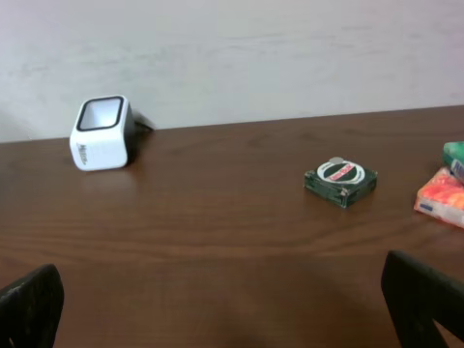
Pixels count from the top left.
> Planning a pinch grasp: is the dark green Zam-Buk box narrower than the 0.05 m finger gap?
No
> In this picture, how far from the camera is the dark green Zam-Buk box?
0.374 m
